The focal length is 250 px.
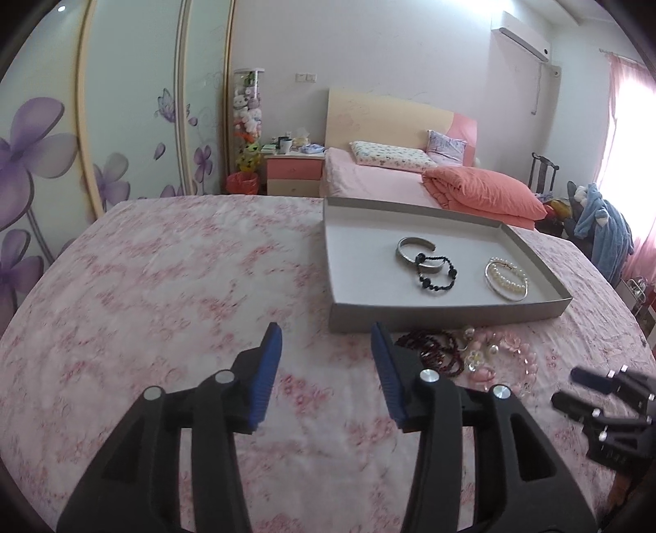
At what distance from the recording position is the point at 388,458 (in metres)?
0.12

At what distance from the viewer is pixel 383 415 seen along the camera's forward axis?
147 mm

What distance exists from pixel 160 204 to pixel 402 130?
6.968 ft

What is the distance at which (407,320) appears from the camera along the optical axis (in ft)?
0.64

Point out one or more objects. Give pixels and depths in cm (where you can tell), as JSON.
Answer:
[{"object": "black bead bracelet", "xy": [437, 275]}, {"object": "pink bead necklace", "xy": [529, 365]}, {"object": "pearl bracelet", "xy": [511, 277]}, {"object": "pink flowered cloth", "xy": [164, 267], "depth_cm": 24.3}, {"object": "silver bangle", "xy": [404, 246]}, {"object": "grey tray", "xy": [451, 312], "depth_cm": 19.1}]

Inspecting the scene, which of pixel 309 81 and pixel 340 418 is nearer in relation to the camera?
pixel 340 418

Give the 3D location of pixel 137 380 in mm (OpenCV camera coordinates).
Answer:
(-145, 86, 137)

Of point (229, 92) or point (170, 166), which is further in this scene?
point (229, 92)

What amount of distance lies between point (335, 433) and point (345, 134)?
2181 mm

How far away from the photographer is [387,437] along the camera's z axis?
13.4cm

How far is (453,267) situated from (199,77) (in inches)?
70.43

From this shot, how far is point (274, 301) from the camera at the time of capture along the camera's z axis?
22.3 centimetres

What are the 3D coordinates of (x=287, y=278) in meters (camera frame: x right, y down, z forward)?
(-0.040, 0.011, 0.250)

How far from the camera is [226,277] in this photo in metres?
0.24

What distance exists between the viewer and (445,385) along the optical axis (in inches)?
2.61

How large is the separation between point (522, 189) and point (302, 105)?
1.79 m

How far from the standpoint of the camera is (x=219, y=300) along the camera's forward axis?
0.711 feet

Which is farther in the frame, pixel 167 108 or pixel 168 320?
pixel 167 108
